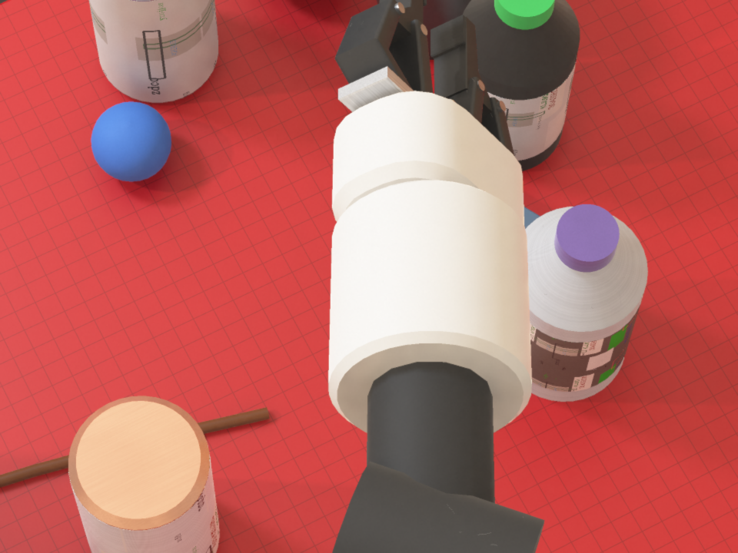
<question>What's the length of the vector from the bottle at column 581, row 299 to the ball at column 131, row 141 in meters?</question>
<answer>0.27 metres.</answer>
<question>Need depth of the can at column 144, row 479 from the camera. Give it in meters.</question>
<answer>1.16 metres.</answer>
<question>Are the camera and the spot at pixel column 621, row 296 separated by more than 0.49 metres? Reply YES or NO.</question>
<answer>YES.</answer>
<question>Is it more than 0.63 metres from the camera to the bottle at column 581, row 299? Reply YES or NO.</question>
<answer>YES.</answer>
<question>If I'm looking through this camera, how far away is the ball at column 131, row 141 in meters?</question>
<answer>1.32 metres.</answer>
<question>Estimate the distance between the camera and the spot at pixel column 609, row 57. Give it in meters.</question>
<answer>1.39 metres.</answer>
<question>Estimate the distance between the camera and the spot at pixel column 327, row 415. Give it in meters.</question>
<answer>1.30 metres.</answer>
